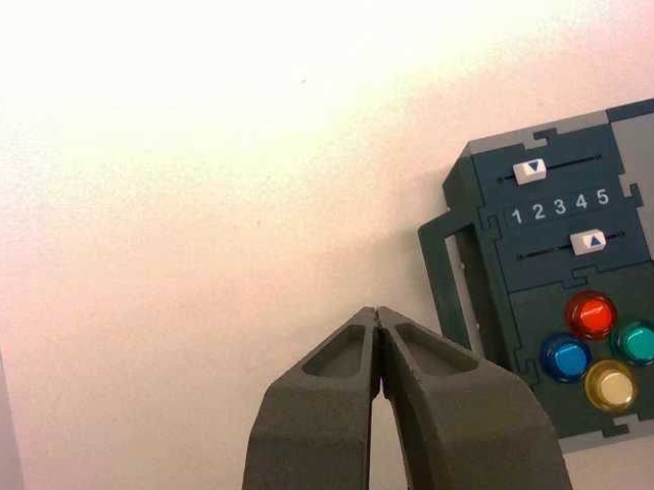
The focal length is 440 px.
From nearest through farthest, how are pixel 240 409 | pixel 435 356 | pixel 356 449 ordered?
pixel 356 449 → pixel 435 356 → pixel 240 409

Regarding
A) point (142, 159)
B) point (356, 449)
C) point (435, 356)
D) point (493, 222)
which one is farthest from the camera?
point (142, 159)

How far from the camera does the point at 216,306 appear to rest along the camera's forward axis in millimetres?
395

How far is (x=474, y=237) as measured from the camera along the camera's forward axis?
0.997ft

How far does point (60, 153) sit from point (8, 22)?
15.0cm

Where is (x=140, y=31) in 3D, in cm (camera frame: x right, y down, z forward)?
(-18.0, -20.7, 43.5)

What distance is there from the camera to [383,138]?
0.398 meters

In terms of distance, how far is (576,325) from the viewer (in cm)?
27.7

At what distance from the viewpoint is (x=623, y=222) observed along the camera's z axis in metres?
0.287

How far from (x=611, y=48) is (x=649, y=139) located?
0.482ft

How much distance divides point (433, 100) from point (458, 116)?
0.027 m

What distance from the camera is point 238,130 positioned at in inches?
16.25

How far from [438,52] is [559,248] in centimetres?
21.9

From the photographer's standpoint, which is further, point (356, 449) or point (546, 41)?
point (546, 41)

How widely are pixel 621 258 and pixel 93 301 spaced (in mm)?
426

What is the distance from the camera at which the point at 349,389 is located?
85 mm

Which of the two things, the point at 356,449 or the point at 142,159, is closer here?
the point at 356,449

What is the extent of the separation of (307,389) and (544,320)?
0.249 metres

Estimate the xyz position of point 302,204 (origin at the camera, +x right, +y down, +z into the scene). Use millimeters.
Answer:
(-21, -36, 398)

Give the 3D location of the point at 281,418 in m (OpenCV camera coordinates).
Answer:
(-0.008, 0.029, 0.075)

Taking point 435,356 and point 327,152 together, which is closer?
point 435,356

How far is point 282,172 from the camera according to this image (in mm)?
404

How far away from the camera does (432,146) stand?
39.3 cm
